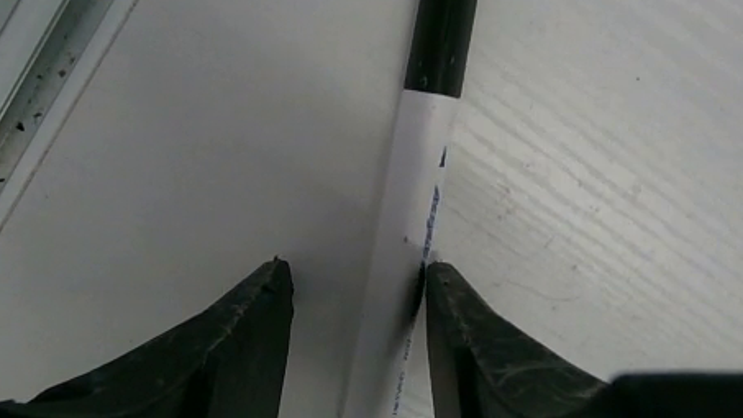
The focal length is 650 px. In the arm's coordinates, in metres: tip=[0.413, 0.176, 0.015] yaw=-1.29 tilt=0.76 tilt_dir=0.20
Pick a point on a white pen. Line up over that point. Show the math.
White pen: pixel (412, 197)
Where the gripper would land: (356, 275)
Error right in the picture ≈ 0.013 m
Error up in the picture ≈ 0.019 m
Picture right, in the arm's axes = (cos(yaw), sin(yaw)) = (cos(-1.29), sin(-1.29)) = (0.277, -0.961)
Picture up, in the arm's axes = (-sin(yaw), cos(yaw)) = (0.961, 0.277)
Move = error right × picture right + error up × picture up = 0.013 × (0.277, -0.961) + 0.019 × (0.961, 0.277) = (0.022, -0.007) m
Goal = tip + move = (0.413, 0.176) + (0.022, -0.007) = (0.435, 0.169) m
Length of the move = √(0.022² + (-0.007)²) = 0.023 m
Already lined up (within 0.02 m)? 0.023 ≥ 0.02, so no
